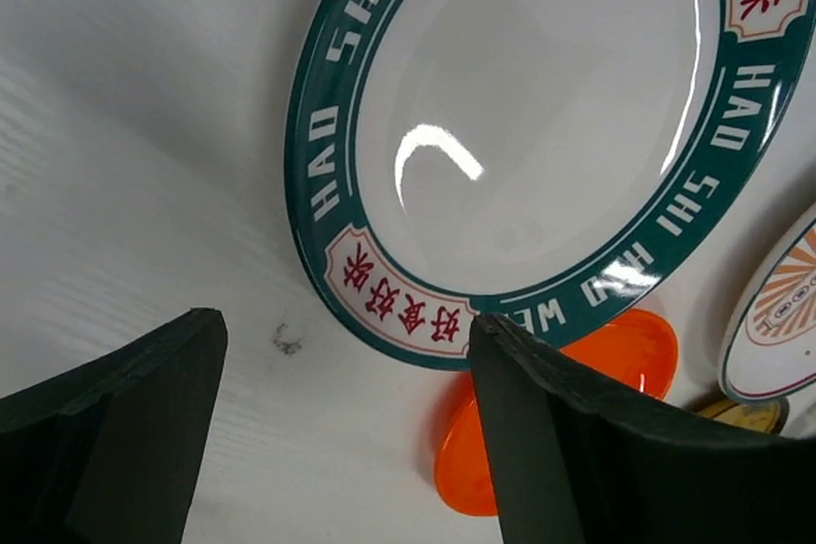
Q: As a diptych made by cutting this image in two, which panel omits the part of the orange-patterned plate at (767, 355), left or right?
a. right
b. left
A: b
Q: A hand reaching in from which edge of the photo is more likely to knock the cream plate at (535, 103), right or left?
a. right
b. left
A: a
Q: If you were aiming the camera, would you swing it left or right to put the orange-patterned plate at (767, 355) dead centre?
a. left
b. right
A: b
